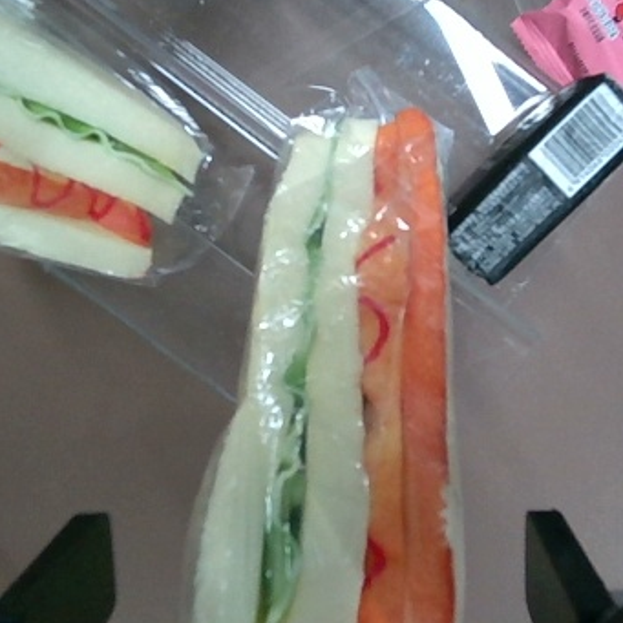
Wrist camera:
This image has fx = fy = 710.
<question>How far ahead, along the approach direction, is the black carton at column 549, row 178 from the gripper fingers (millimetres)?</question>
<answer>81 mm.</answer>
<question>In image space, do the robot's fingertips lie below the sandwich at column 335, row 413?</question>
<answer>Yes.</answer>
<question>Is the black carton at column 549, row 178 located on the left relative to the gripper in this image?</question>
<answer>No.</answer>
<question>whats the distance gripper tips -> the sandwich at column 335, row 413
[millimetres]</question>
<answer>24 mm.</answer>
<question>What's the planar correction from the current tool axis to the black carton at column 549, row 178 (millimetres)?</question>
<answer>Right: 67 mm, up: 75 mm.</answer>
